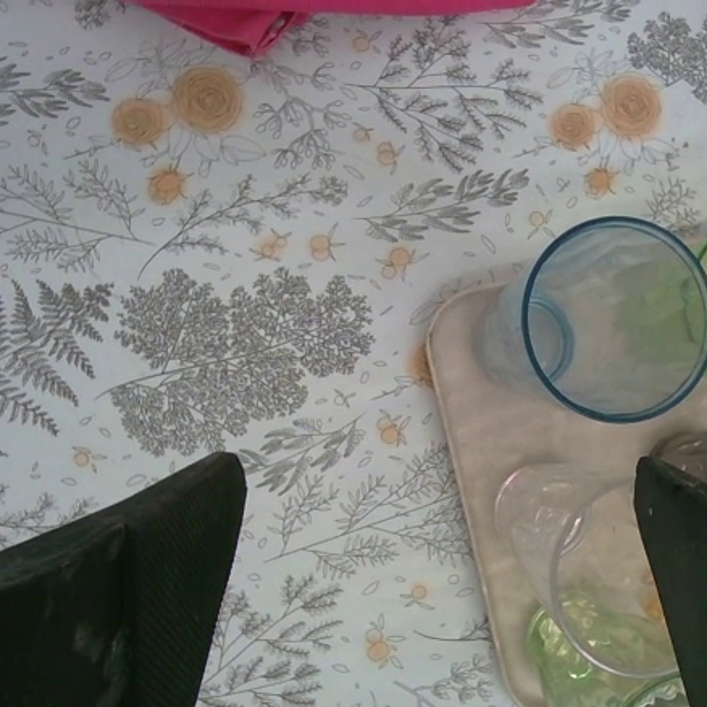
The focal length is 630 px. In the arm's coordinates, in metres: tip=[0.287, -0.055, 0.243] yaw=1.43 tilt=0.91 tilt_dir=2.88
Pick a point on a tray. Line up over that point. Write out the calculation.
Tray: pixel (499, 431)
Where the gripper would land: (382, 432)
Error right in the image ≈ 0.071 m
Error up in the image ≈ 0.000 m
Image right, in the arm's axes = (cos(yaw), sin(yaw)) = (cos(1.43), sin(1.43)) = (0.140, 0.990)
Image up, in the arm's axes = (-sin(yaw), cos(yaw)) = (-0.990, 0.140)
Move = error right × image right + error up × image up = 0.071 × (0.140, 0.990) + 0.000 × (-0.990, 0.140) = (0.010, 0.070) m
New position = tip + move = (0.287, -0.055) + (0.010, 0.070) = (0.297, 0.015) m
Distance to move = √(0.010² + 0.070²) = 0.071 m
Lined up already (within 0.02 m)? 0.071 ≥ 0.02, so no
